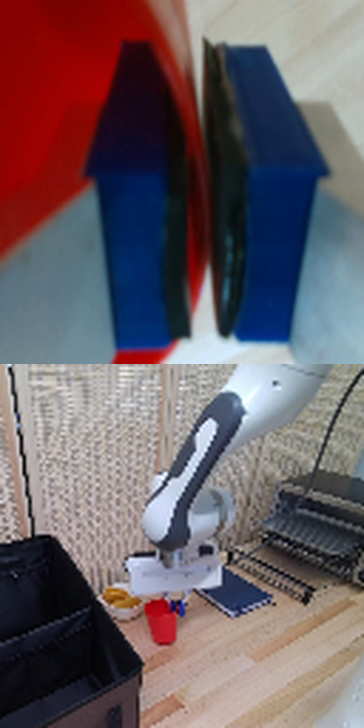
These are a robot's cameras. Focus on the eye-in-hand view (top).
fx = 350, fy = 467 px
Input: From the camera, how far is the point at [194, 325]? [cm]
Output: 26.3
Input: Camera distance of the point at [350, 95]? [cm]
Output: 16.2
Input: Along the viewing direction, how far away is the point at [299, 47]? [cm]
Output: 14.6
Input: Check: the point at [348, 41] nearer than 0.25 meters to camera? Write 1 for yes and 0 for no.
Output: 1
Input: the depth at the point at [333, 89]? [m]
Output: 0.160
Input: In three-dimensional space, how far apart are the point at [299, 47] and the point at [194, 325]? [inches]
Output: 6.8
